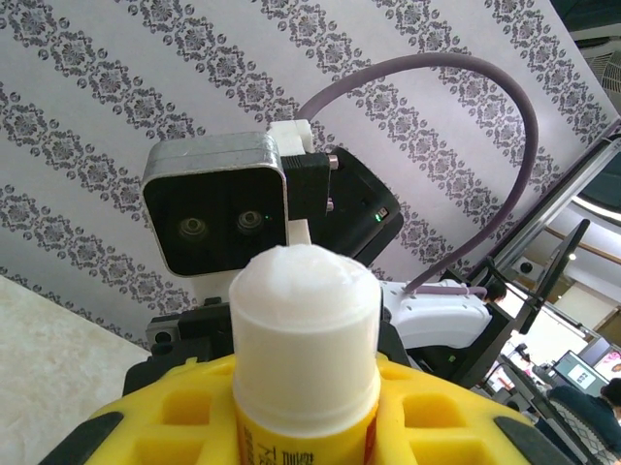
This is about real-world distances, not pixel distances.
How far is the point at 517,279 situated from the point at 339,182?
766 millimetres

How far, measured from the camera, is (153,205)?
122 mm

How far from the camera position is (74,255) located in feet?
2.19

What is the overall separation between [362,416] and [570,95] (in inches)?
35.46

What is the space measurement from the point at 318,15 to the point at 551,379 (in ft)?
11.97

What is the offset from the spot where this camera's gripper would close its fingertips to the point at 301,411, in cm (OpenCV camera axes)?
(-0.1, -0.7, -3.6)

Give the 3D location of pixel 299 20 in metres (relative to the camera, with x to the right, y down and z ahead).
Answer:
(-0.007, -0.343, 0.605)

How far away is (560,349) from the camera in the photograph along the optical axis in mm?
3394

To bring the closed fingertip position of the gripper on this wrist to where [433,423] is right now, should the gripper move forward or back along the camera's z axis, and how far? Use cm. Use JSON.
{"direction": "back", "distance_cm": 2.1}

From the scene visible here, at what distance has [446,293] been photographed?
0.40m

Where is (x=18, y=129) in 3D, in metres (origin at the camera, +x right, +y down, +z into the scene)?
(-0.442, -0.165, 0.585)

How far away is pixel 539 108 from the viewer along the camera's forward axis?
73.6cm

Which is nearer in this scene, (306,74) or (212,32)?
(212,32)

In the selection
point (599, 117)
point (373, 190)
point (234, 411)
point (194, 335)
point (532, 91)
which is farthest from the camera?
point (599, 117)

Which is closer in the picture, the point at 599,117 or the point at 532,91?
the point at 532,91

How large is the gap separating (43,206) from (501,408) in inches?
29.02

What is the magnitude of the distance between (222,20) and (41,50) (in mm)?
270

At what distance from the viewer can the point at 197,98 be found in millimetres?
619

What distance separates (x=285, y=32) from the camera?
607 millimetres

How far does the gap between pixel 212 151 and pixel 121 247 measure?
630 mm

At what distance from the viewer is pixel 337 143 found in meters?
0.69

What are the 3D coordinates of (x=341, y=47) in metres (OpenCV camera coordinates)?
(0.062, -0.312, 0.631)

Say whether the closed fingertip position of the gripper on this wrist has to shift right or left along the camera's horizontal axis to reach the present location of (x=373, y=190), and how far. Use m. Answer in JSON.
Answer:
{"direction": "right", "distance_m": 0.038}

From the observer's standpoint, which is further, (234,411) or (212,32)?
(212,32)

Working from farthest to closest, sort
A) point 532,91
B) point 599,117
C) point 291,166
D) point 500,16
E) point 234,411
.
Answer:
1. point 599,117
2. point 532,91
3. point 500,16
4. point 291,166
5. point 234,411

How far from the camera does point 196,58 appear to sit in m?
0.60

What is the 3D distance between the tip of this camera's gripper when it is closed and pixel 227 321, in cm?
6.1
